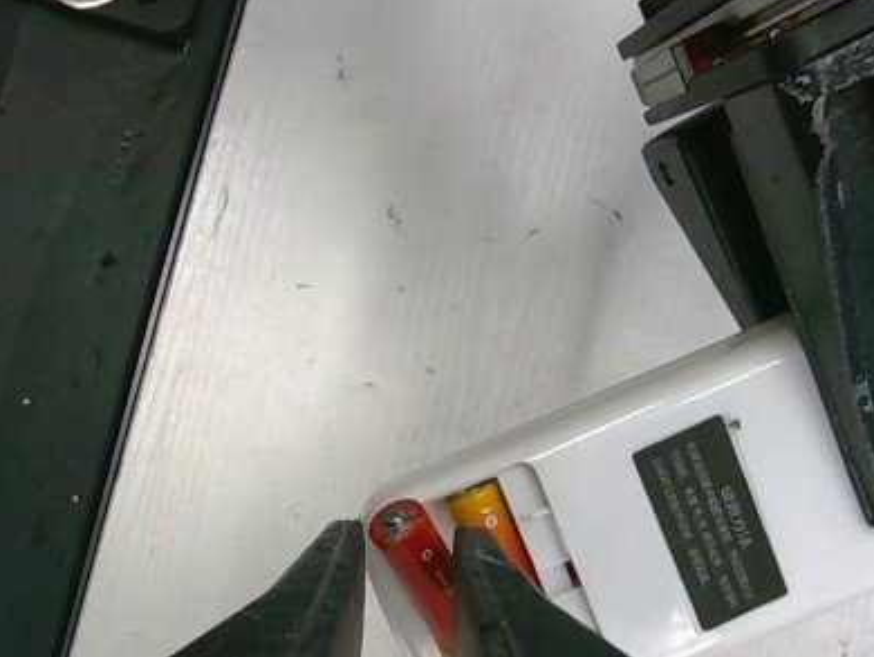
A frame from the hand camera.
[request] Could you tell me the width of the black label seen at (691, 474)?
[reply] 1.8 centimeters
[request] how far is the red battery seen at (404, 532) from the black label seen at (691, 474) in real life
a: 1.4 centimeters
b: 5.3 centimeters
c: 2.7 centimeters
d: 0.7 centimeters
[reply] b
